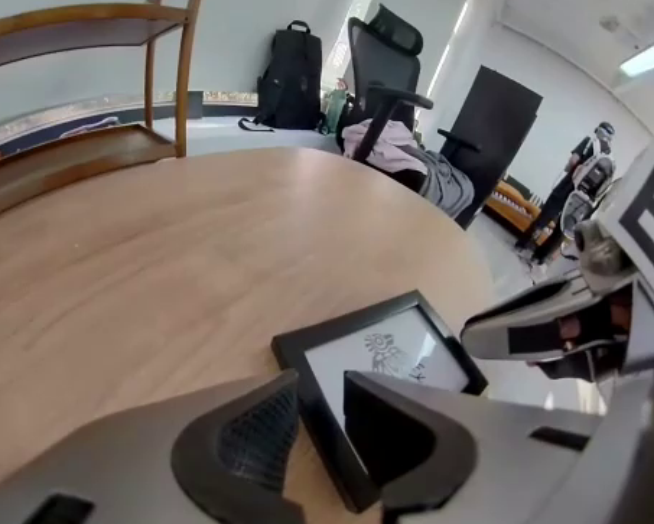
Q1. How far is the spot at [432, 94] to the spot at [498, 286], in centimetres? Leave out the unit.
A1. 250.4

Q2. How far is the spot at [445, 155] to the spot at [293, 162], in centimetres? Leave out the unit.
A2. 107.0

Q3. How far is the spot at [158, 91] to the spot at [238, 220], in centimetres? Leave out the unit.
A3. 77.3

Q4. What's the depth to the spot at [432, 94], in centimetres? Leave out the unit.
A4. 228.2

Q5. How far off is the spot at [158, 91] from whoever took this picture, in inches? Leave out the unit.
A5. 20.3

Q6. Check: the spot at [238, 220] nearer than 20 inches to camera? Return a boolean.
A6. True

